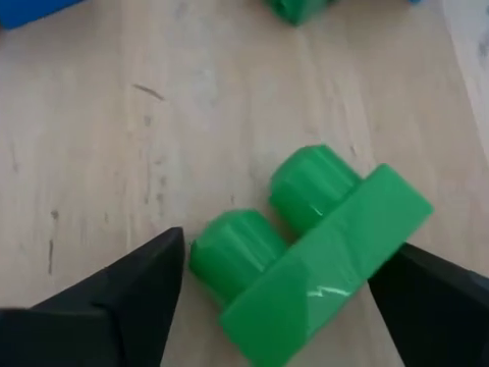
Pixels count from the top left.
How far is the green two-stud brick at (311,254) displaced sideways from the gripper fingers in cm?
Approximately 0.7 centimeters right.
